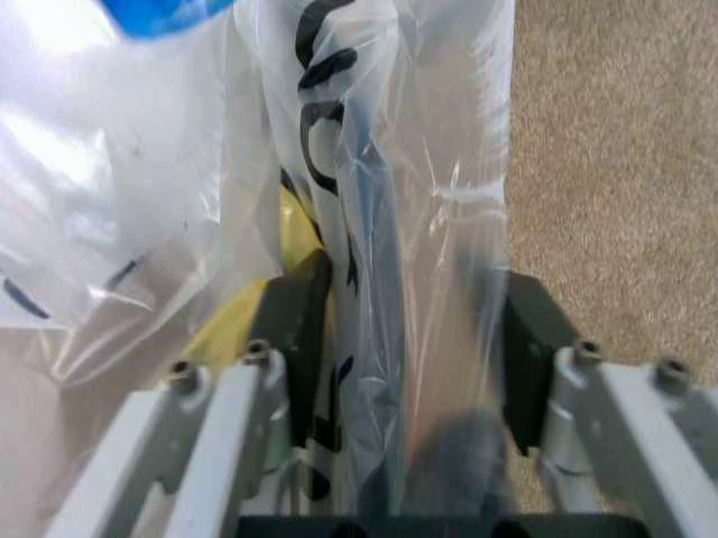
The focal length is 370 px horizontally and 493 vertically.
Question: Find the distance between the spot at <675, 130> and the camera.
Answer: Estimated at 309 millimetres.

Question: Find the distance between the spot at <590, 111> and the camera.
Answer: Estimated at 330 millimetres.

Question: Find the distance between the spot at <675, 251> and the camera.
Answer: Estimated at 283 millimetres.

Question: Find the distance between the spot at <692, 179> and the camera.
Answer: Estimated at 295 millimetres.

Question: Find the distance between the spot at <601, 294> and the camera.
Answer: Estimated at 287 millimetres.

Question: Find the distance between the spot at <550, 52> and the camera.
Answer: Estimated at 353 millimetres.

